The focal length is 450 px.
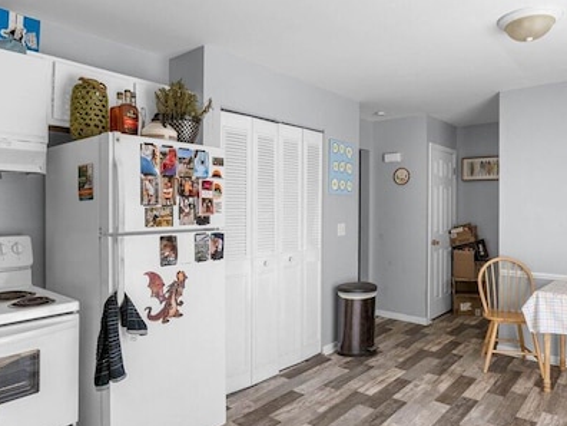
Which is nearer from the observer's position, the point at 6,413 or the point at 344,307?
the point at 6,413

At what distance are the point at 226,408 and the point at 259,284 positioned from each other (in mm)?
944

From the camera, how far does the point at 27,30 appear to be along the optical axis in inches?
101

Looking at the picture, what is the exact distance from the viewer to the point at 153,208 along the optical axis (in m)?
2.39

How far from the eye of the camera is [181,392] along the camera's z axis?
252 centimetres

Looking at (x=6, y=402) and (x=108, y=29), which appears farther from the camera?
(x=108, y=29)

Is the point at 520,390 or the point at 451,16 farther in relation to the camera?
the point at 520,390

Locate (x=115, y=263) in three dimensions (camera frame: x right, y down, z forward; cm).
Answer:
(-83, 25, 225)

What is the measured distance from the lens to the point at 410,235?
5.43 m

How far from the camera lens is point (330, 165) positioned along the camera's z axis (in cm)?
434

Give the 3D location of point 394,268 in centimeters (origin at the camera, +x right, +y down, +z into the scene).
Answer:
(138, 70, 557)

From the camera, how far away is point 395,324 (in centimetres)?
529

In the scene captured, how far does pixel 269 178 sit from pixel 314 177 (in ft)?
2.03

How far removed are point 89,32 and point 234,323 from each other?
2209mm

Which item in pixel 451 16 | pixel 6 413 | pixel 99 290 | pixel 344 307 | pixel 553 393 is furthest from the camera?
pixel 344 307

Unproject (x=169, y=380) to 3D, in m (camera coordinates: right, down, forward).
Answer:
(-0.62, 0.92, 2.46)

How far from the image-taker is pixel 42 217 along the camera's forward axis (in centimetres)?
278

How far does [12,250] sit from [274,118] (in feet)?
6.86

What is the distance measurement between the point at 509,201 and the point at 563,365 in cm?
151

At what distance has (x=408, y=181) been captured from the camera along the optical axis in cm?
545

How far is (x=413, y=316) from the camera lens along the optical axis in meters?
5.40

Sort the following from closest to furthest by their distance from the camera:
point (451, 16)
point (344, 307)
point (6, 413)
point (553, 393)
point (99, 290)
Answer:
point (6, 413), point (99, 290), point (451, 16), point (553, 393), point (344, 307)

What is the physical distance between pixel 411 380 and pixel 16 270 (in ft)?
9.53
